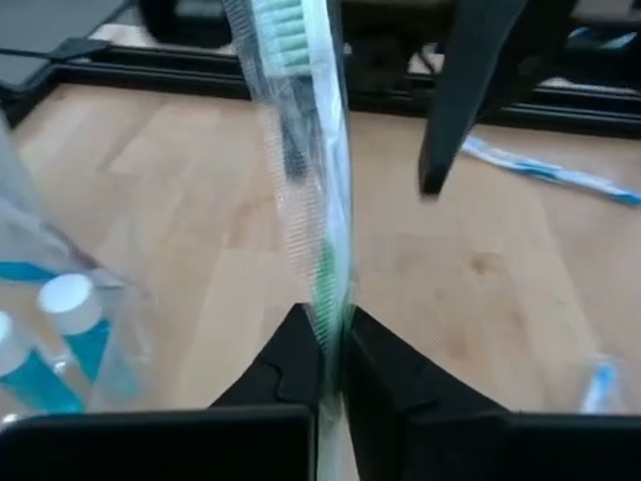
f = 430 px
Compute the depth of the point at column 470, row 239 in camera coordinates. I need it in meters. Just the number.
0.374
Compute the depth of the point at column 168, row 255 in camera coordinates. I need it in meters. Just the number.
0.331
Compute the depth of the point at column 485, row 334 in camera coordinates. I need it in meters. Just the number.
0.310
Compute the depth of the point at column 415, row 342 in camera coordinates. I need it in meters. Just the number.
0.300
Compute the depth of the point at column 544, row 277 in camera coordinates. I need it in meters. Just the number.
0.353
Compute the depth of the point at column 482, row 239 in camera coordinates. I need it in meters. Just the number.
0.376
